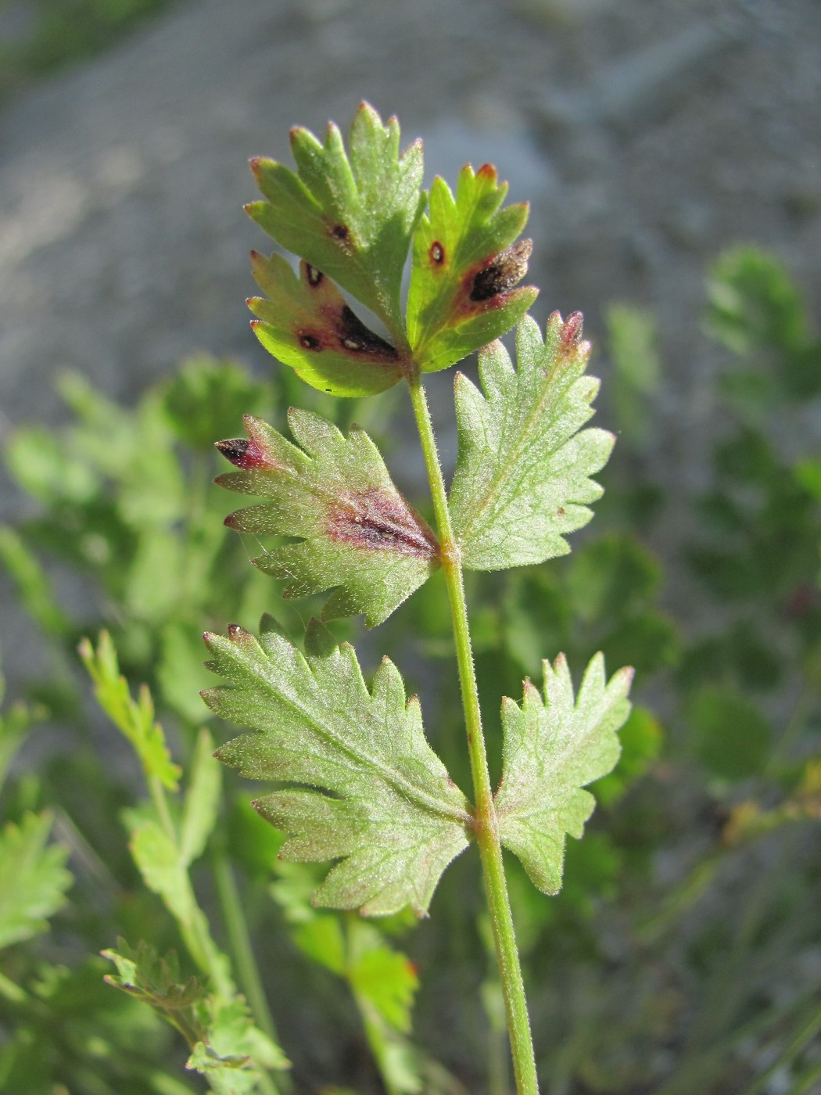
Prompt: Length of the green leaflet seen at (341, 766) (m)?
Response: Around 0.016 metres, longest side.

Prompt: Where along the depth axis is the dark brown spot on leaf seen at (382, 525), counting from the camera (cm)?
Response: Around 7.8 centimetres.

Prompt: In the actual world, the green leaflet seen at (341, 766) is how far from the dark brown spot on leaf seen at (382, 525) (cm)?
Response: That's roughly 1.2 centimetres.

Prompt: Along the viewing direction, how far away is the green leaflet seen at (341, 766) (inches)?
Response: It's 3.1 inches away.

